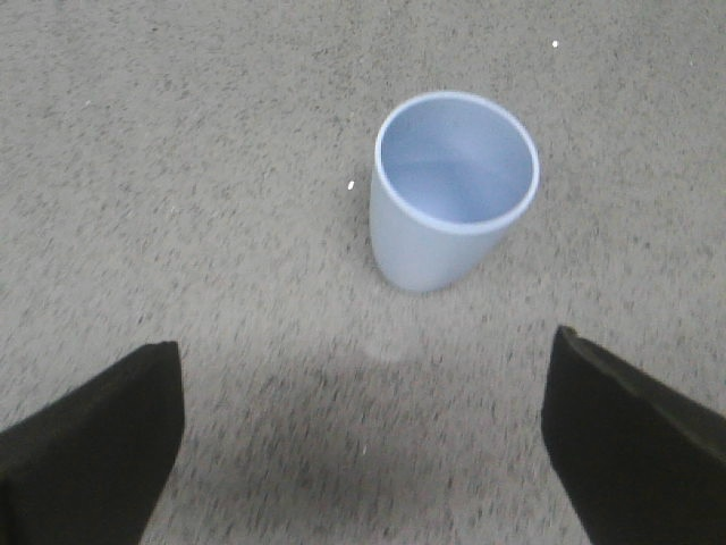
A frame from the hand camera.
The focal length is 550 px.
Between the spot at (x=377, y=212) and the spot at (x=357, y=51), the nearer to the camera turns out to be the spot at (x=377, y=212).
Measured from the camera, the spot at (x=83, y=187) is 0.35 m away.
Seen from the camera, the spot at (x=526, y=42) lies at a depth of 0.46 m.
